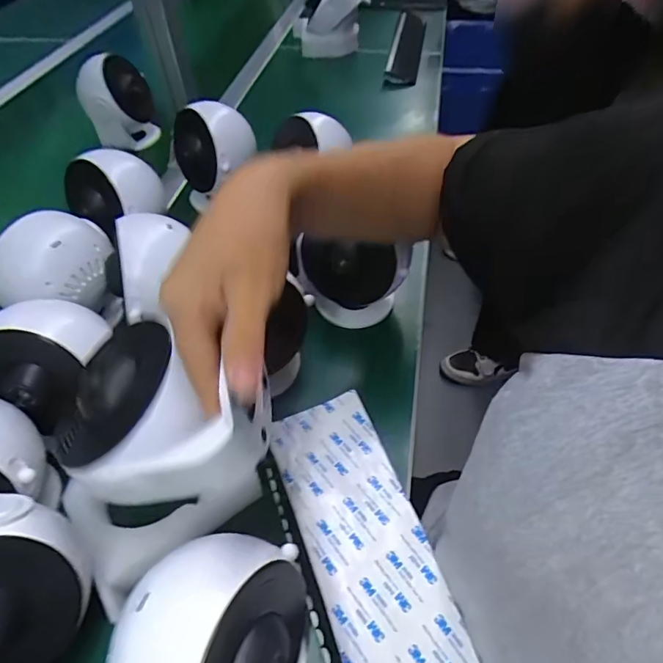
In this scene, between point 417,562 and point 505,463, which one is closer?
point 505,463

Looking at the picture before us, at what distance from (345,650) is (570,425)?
21.1cm

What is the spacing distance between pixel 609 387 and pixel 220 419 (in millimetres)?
191

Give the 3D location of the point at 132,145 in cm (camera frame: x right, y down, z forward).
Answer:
(-31.8, -29.7, 74.9)

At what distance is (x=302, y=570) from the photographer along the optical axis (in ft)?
1.055

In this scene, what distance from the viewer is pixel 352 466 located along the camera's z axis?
39.4 cm

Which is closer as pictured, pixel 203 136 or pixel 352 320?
pixel 352 320

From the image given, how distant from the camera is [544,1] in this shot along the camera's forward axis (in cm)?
69.9

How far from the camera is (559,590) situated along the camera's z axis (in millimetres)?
225

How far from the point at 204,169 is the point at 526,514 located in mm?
518

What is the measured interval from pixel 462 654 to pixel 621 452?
20.3 cm

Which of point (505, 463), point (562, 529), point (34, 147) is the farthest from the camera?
point (34, 147)

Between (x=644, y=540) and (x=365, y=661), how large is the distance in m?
0.198

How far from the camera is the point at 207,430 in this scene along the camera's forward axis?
250 millimetres

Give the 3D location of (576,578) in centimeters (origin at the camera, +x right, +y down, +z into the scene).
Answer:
(11.5, 11.5, 21.9)

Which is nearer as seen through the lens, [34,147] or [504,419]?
[504,419]

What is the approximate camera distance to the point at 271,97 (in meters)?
1.078

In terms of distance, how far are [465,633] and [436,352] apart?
102.4cm

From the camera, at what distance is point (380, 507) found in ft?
1.216

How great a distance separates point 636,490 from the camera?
0.202 meters

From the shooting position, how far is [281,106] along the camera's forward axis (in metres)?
1.081

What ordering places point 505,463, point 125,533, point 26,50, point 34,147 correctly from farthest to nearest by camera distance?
1. point 26,50
2. point 34,147
3. point 125,533
4. point 505,463

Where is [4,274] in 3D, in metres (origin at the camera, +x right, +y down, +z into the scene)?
(-0.287, -0.050, 0.411)
